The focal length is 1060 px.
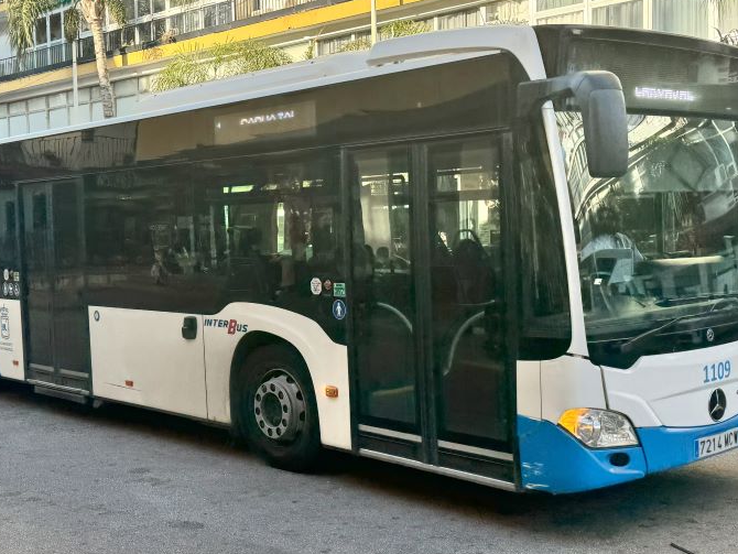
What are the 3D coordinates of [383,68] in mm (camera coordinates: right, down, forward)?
(92, -1294, 6546)

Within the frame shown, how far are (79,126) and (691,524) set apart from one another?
6.21 metres

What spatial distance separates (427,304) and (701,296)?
1540mm

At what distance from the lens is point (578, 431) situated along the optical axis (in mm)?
5475

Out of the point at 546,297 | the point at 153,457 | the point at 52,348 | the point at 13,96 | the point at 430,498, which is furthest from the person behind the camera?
the point at 13,96

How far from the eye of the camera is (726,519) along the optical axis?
5.99 meters

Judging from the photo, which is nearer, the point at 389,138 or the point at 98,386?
the point at 389,138

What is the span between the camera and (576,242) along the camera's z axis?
5481mm

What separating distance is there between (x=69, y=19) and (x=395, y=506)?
24.4 metres

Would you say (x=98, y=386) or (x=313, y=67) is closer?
(x=313, y=67)

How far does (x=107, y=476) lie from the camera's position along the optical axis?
294 inches

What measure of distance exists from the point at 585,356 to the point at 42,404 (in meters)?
7.02

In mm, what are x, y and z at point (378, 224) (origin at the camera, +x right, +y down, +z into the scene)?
(58, -326, 6501)

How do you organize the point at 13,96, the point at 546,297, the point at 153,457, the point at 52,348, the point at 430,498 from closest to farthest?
the point at 546,297 → the point at 430,498 → the point at 153,457 → the point at 52,348 → the point at 13,96

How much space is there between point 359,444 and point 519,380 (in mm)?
1444

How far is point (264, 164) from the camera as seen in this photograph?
7.35 meters

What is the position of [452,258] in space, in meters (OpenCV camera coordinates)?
(0.48, -0.11, 6.03)

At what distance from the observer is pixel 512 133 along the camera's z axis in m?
5.67

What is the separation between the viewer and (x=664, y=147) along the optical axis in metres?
5.92

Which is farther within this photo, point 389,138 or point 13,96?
point 13,96

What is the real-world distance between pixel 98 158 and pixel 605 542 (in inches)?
216

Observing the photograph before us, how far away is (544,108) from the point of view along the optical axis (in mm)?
5548

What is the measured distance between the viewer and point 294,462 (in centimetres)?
730
